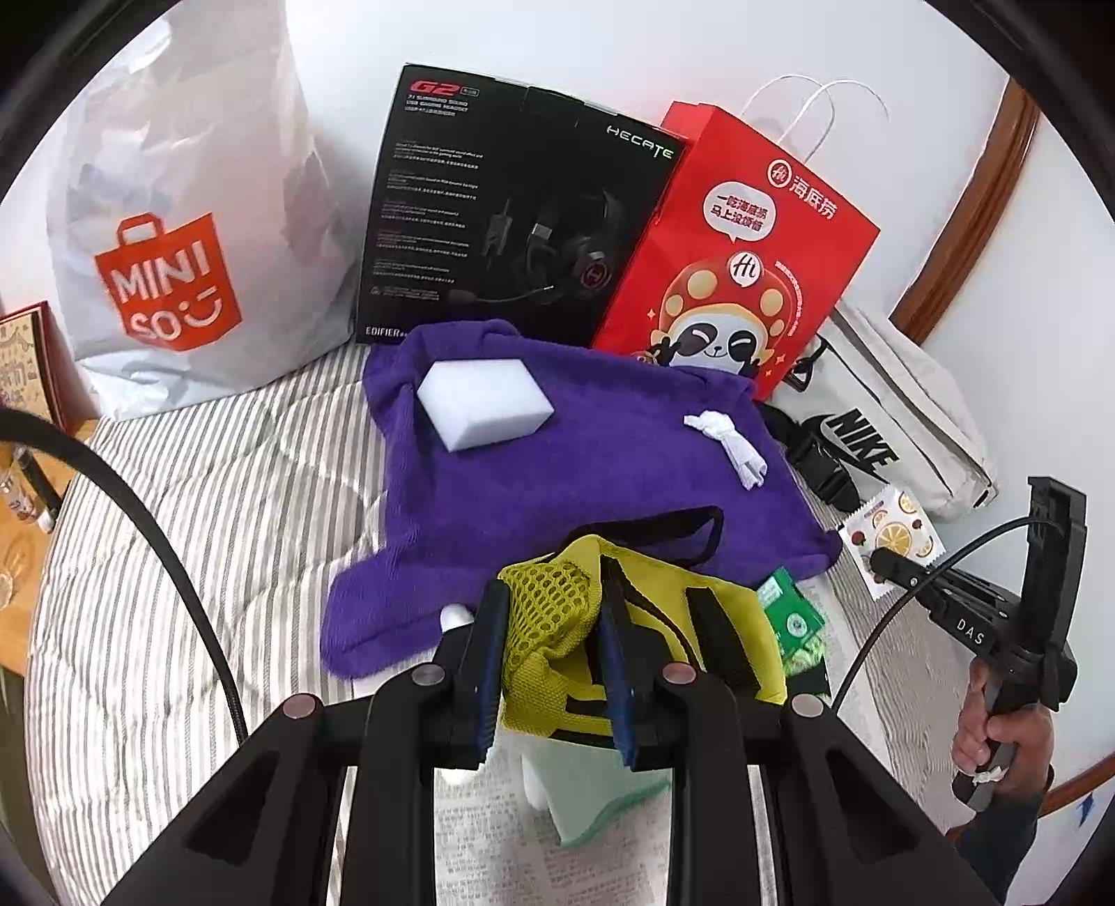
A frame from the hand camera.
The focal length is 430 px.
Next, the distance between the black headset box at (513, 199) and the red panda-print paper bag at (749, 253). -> They're about 21.1 centimetres apart.
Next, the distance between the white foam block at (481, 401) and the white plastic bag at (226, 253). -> They're about 18.4 centimetres apart.
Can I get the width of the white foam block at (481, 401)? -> Around 5.7 centimetres, I'd say.
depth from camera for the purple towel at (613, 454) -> About 33.4 centimetres.
